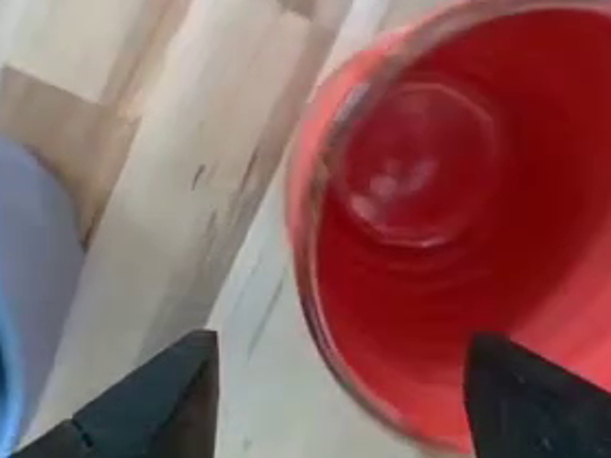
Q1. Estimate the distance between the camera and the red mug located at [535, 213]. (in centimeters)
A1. 19.4

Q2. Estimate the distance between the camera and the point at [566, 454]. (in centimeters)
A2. 7.7

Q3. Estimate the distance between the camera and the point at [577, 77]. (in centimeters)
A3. 15.7

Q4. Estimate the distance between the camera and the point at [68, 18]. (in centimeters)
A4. 20.9

